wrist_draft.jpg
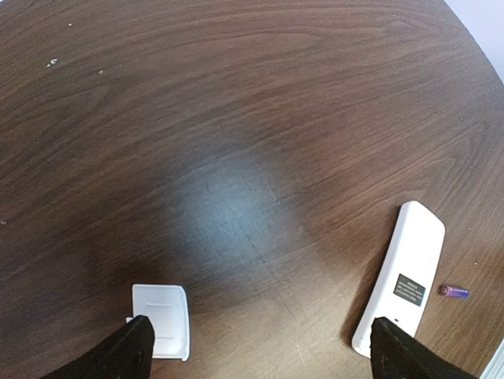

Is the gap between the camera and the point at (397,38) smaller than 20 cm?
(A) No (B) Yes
A

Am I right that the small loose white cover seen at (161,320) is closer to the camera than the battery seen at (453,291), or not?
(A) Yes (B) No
A

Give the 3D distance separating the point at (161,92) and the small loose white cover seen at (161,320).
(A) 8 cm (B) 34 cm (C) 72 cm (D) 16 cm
D

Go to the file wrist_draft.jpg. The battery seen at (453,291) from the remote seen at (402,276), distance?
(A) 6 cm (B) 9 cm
B

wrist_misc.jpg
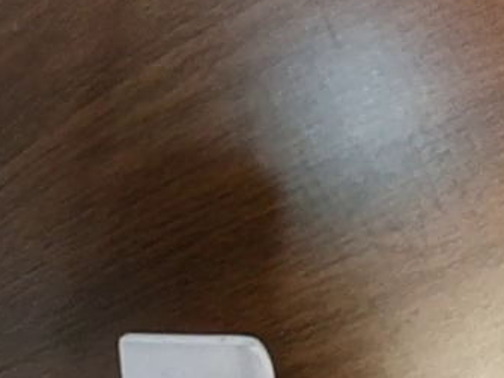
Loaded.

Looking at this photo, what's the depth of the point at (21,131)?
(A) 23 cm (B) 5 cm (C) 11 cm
C

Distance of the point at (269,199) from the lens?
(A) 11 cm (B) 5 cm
A

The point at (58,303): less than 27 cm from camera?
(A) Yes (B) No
A

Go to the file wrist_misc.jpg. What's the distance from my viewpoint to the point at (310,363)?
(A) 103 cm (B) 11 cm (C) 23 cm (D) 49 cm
B

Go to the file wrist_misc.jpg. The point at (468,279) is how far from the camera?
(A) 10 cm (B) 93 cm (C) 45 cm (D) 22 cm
A

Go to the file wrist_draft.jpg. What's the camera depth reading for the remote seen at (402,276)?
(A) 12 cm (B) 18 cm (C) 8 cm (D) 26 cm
B

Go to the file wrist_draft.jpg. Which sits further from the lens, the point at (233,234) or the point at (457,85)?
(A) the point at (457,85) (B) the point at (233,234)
A

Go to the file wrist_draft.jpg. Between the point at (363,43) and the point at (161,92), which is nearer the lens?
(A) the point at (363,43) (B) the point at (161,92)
B

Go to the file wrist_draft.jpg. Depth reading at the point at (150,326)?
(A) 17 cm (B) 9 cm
B

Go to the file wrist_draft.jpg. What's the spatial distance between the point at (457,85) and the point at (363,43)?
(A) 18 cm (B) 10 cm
A

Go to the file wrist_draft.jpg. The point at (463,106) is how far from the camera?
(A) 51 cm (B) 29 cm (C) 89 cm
B

